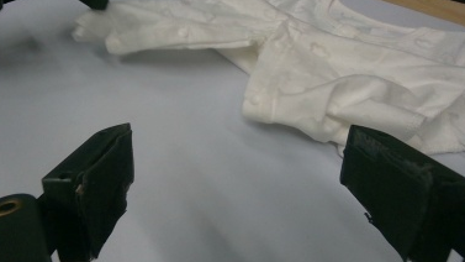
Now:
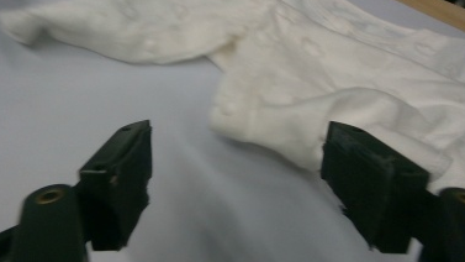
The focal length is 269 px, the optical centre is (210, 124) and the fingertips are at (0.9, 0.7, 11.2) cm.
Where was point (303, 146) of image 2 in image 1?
[314, 121]
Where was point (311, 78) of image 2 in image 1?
[319, 73]
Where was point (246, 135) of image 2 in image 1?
[270, 117]
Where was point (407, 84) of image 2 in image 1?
[401, 70]
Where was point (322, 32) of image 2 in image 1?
[327, 37]
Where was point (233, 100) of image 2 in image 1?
[258, 94]
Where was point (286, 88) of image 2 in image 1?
[299, 81]
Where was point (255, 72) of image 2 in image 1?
[274, 72]
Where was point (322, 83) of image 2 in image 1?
[328, 75]
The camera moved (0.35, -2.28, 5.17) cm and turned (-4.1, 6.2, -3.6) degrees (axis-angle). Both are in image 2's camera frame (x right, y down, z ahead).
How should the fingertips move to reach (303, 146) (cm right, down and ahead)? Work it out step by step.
Match in image 1: (314, 121)
Lens distortion: small
With the camera's turn undone = (314, 121) rotated by (4.1, -6.2, 3.6) degrees = (283, 108)
Disparity in y = 108 − 146 = -38 px
Pixels from centre = 108 − 124 = -16 px
Depth = (focal length × move down − pixels from centre × move ahead) ÷ disparity = (269 × (-2.28) − (-16) × 5.17) ÷ (-38) = (-613.32 − (-82.72)) ÷ (-38) = -530.6 ÷ (-38) = 14.0 cm
Right of the camera = (x − centre x) × depth ÷ focal length = (303 − 210) × 14.0 ÷ 269 = 4.8 cm
Down from the camera = (y − centre y) × depth ÷ focal length = (146 − 124) × 14.0 ÷ 269 = 1.1 cm
Offset = (right, down, depth) − fingertips = (4.8, 1.1, 14.0) − (0.9, 0.7, 11.2) = (3.9, 0.4, 2.8) cm
Between the fingers? no
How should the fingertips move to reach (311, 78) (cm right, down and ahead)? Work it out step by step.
Match in image 1: (319, 73)
Lens distortion: small
With the camera's turn undone = (319, 73) rotated by (4.1, -6.2, 3.6) degrees = (291, 61)
Disparity in x = 291 − 311 = -20 px
Pixels from centre = 291 − 210 = 81 px
Depth = (focal length × move right − pixels from centre × move ahead) ÷ disparity = (269 × 0.35 − 81 × 5.17) ÷ (-20) = (94.15 − 418.77) ÷ (-20) = -324.62 ÷ (-20) = 16.2 cm
Right of the camera = (x − centre x) × depth ÷ focal length = (311 − 210) × 16.2 ÷ 269 = 6.1 cm
Down from the camera = (y − centre y) × depth ÷ focal length = (78 − 124) × 16.2 ÷ 269 = -2.8 cm
Offset = (right, down, depth) − fingertips = (6.1, -2.8, 16.2) − (0.9, 0.7, 11.2) = (5.2, -3.5, 5.0) cm
Between the fingers? no
